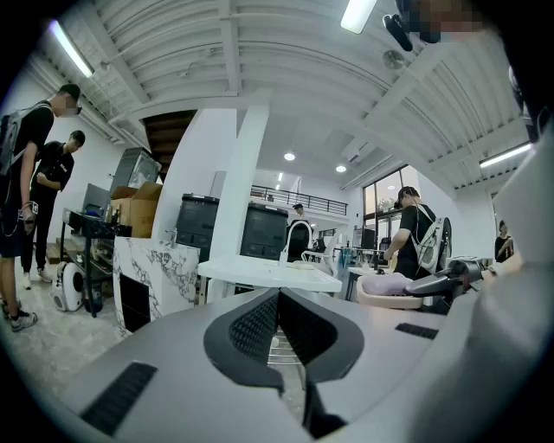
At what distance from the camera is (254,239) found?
1360mm

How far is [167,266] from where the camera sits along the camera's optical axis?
58.5 cm

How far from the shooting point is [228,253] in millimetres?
1011

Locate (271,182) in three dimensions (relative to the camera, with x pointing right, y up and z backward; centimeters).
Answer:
(-30.3, 222.3, -666.5)

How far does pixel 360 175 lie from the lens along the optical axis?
18.898 feet

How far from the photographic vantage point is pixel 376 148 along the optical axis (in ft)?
14.681

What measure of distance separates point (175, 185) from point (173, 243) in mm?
859

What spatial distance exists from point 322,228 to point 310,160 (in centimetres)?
361.5

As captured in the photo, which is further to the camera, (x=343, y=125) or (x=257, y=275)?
(x=343, y=125)

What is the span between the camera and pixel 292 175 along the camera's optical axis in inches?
264.75

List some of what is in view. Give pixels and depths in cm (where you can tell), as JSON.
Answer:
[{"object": "dish", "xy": [387, 288], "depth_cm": 17.4}, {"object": "sink", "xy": [267, 272]}]

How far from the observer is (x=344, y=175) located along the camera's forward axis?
6.647 meters

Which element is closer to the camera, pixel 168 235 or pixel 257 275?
pixel 257 275

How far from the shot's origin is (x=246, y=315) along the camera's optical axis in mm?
66

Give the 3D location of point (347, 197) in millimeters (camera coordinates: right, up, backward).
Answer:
(4129, 1560, -7026)

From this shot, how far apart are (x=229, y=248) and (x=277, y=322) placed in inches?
39.67

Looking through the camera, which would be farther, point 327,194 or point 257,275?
point 327,194

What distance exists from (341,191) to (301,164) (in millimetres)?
2818
